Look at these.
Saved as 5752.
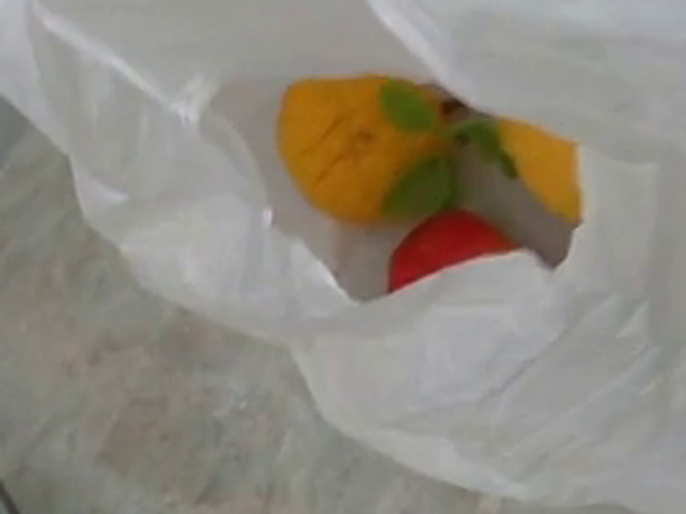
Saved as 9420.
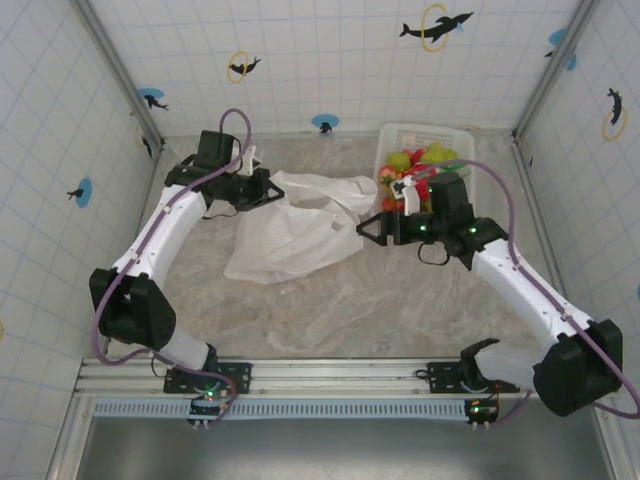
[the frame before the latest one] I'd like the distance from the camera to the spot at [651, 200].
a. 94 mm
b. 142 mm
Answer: b
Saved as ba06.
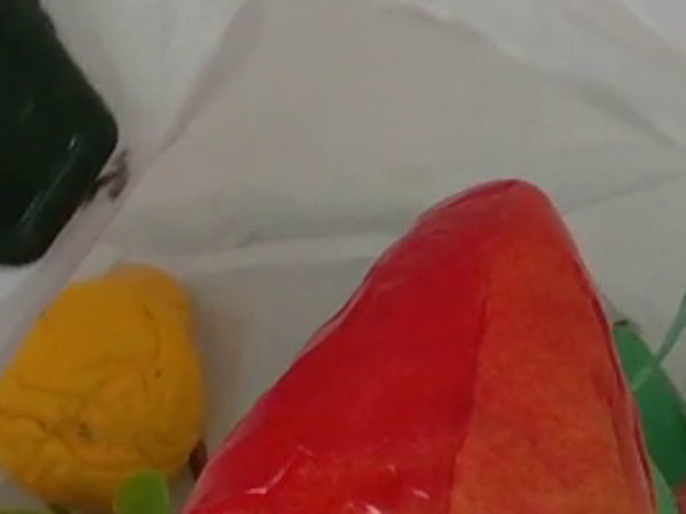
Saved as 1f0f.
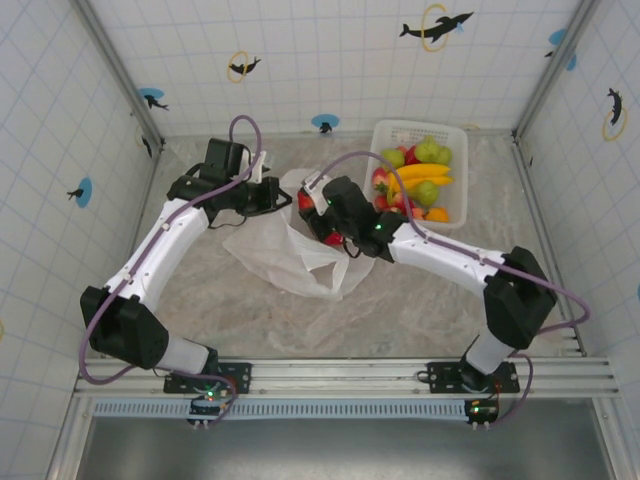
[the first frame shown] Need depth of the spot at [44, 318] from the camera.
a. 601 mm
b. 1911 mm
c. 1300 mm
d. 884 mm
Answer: a
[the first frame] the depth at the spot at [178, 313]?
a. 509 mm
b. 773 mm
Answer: a
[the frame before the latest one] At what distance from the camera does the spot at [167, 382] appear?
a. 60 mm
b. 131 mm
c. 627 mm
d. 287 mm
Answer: d
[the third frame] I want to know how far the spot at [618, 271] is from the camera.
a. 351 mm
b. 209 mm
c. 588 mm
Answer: a
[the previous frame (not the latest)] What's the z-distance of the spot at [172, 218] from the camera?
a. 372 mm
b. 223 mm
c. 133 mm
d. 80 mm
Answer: a
